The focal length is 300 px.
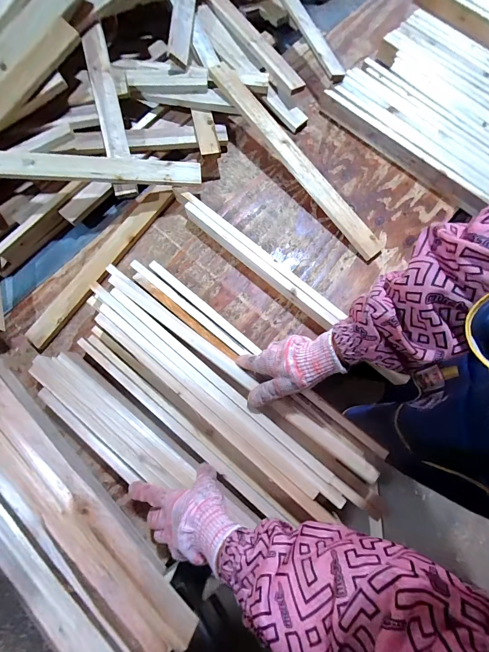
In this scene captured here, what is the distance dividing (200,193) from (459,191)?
51.0 cm

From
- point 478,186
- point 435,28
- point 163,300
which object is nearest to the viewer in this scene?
point 163,300

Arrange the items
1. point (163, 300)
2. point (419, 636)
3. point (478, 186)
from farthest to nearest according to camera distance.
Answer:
point (478, 186) > point (163, 300) > point (419, 636)

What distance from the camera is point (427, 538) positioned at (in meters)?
1.024

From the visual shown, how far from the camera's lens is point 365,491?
44.2 centimetres

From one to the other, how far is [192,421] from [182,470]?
0.233 feet

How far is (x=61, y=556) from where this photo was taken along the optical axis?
36.0 centimetres

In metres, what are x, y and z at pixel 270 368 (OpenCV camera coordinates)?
(0.035, 0.058, 0.412)

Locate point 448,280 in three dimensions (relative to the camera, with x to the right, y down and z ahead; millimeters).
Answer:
(196, -44, 288)

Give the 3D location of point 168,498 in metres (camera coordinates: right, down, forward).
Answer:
(-0.104, 0.238, 0.415)

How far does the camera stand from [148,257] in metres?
0.588

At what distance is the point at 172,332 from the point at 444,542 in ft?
3.923

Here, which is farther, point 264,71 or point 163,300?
point 264,71

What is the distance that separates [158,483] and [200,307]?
0.924 feet

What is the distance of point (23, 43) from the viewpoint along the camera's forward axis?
55.5cm

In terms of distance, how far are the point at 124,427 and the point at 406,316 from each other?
0.427m

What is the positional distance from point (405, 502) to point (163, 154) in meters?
1.307

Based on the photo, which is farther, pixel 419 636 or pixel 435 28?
pixel 435 28

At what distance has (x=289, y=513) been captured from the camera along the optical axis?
0.426 metres

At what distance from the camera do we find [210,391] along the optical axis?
0.442 metres

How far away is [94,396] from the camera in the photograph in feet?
1.592

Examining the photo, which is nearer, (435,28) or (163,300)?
(163,300)

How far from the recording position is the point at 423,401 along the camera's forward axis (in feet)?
1.581
